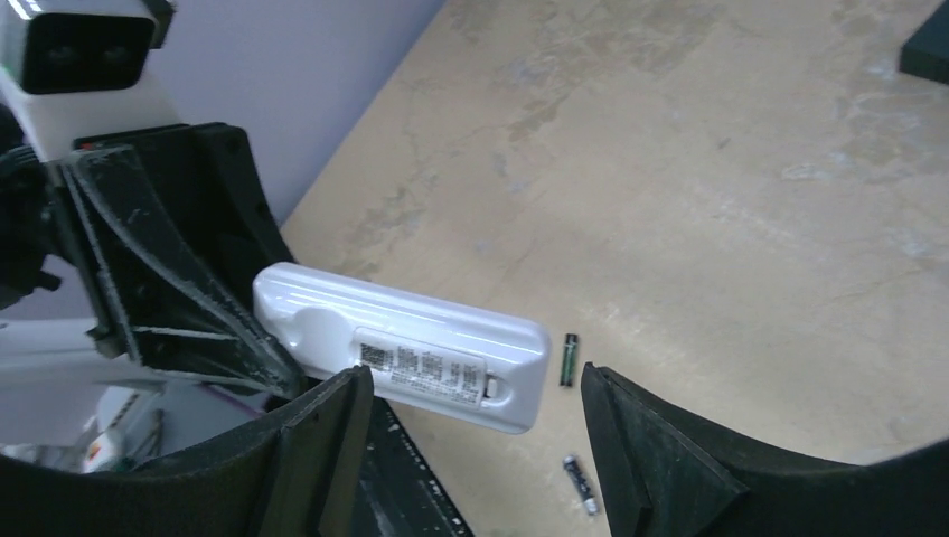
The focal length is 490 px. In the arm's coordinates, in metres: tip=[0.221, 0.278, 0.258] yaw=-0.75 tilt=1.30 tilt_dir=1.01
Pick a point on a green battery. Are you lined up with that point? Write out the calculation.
Green battery: at (571, 340)
Going straight down, the gripper lands at: (674, 435)
Error right in the image ≈ -0.067 m
Error up in the image ≈ 0.077 m
Image right, in the arm's axes = (cos(yaw), sin(yaw)) = (cos(-0.75), sin(-0.75)) = (0.732, -0.682)
Image up, in the arm's axes = (-sin(yaw), cos(yaw)) = (0.682, 0.732)
Move = error right × image right + error up × image up = -0.067 × (0.732, -0.682) + 0.077 × (0.682, 0.732) = (0.003, 0.102) m
New position = tip + move = (0.221, 0.278) + (0.003, 0.102) = (0.224, 0.380) m
Length of the move = √(0.003² + 0.102²) = 0.102 m
Lined up (within 0.02 m)? 0.102 ≥ 0.02, so no
